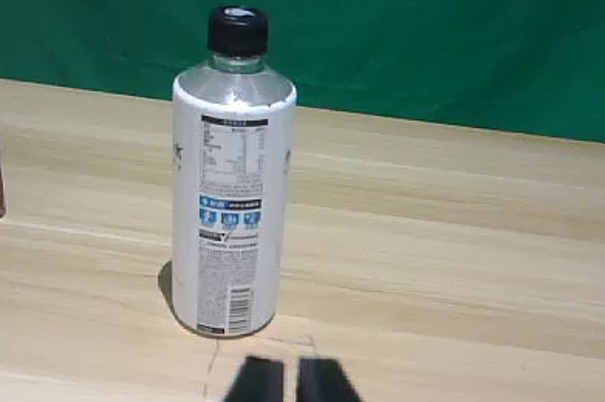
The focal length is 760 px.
**The bottle at (232, 197) width? Reply in plain English.**
Width-wise, the bottle at (232, 197) comes in at 0.061 m.

**Estimate the actual length of the bottle at (232, 197). Reply in plain English.**
Physically, the bottle at (232, 197) is about 0.190 m in length.

**What's the distance from my viewpoint to the bottle at (232, 197)? Reply in plain English.**
The camera is separated from the bottle at (232, 197) by 0.401 m.

